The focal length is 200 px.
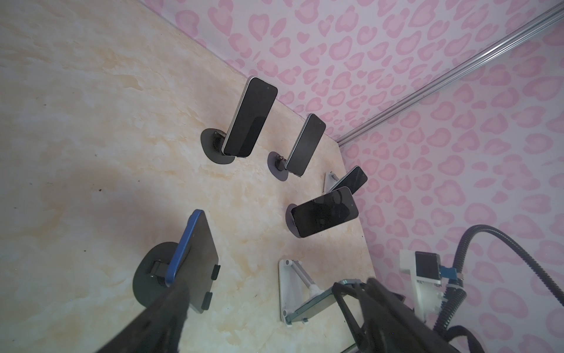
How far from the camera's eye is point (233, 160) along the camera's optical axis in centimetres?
45.3

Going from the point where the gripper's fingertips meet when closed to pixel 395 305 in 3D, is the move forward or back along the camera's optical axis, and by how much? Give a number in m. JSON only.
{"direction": "back", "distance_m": 0.020}

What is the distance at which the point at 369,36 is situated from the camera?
23.72 inches

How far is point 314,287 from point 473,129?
2.504 feet

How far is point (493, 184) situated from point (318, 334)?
692 mm

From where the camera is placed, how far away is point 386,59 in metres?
0.672

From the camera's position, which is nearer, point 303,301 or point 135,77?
point 135,77

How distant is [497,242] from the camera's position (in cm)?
59.2

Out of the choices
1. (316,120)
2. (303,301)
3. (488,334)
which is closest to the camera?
(303,301)

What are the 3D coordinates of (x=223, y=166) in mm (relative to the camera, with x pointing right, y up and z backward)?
(-110, 19, -429)

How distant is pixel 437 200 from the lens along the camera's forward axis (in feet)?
2.342

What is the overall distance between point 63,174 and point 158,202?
0.111 meters

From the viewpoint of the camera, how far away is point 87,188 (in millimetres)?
257

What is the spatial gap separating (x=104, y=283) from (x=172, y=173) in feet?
0.550

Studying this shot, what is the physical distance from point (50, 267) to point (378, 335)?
1.031ft

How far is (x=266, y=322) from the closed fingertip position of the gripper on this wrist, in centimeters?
33.6

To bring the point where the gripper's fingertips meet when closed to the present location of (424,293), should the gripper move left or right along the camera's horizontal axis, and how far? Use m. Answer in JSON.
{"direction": "right", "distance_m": 0.201}

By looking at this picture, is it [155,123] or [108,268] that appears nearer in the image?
[108,268]

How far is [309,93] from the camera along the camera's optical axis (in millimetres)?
758

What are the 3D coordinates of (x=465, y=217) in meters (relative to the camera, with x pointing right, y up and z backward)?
(0.636, -0.126, -0.653)

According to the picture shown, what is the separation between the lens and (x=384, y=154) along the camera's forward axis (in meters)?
0.882

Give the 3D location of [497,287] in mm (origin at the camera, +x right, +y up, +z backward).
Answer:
(652, -303, -575)

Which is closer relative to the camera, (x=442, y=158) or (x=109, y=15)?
(x=109, y=15)

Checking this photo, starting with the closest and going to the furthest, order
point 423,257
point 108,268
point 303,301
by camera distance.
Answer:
point 108,268 < point 423,257 < point 303,301

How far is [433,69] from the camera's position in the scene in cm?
72.4

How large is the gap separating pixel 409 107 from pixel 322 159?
44.3 cm

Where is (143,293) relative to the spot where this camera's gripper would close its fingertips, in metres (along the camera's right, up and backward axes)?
(-0.170, -0.092, -0.163)
